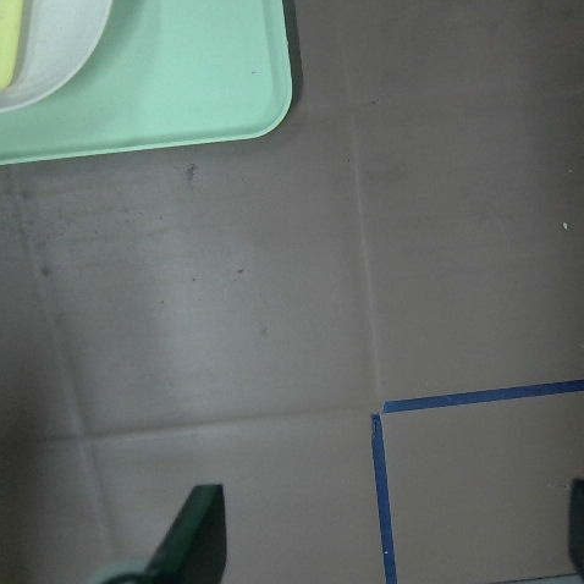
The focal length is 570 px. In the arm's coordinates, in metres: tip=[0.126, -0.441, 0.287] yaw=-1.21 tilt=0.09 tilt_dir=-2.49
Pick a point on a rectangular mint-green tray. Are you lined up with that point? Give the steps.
Rectangular mint-green tray: pixel (182, 70)
Where the gripper would land: (360, 296)
Error right in the picture: about -0.120 m
Error up in the picture: about 0.168 m
Picture right, in the arm's axes = (cos(yaw), sin(yaw)) = (cos(-1.21), sin(-1.21)) = (0.353, -0.936)
Picture up, in the arm's axes = (-sin(yaw), cos(yaw)) = (0.936, 0.353)
Move = error right * picture right + error up * picture up = -0.120 * (0.353, -0.936) + 0.168 * (0.936, 0.353) = (0.115, 0.172) m
Goal = tip + move = (0.126, -0.441) + (0.115, 0.172) = (0.241, -0.269) m
Distance to move = sqrt(0.115^2 + 0.172^2) = 0.207 m
Lined up (within 0.02 m)? 0.207 >= 0.02, so no
